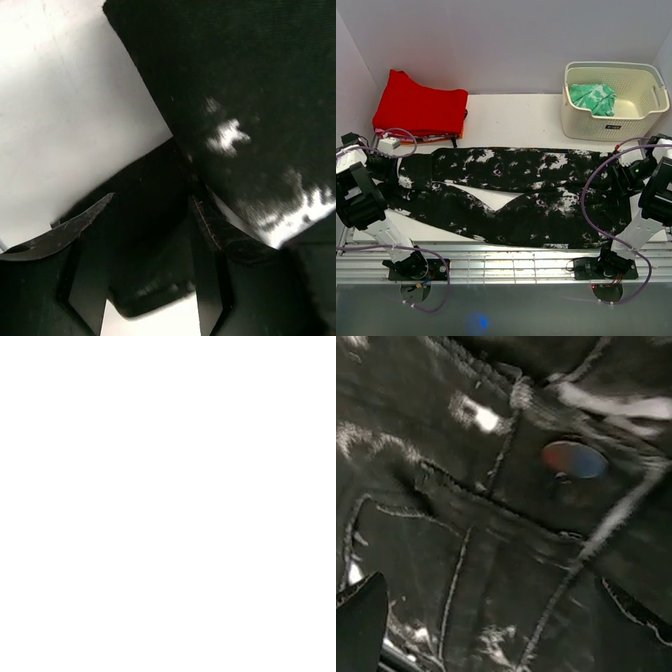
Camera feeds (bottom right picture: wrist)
(1) At what distance from the camera does point x=561, y=551 appear?
1. 1.0 in
2. 3.7 in
3. 1.9 in
4. 7.2 in
Solution: 4.
(2) which one closer to camera, point x=497, y=402 or point x=455, y=597?
1. point x=455, y=597
2. point x=497, y=402
Solution: 2.
(3) How far into the scene is point x=441, y=505, counting from the camera?
1. 4.3 in
2. 7.6 in
Solution: 2.
(4) Report the depth value at point x=621, y=640.
1. 8.9 in
2. 2.1 in
3. 4.4 in
4. 18.0 in
Solution: 3.
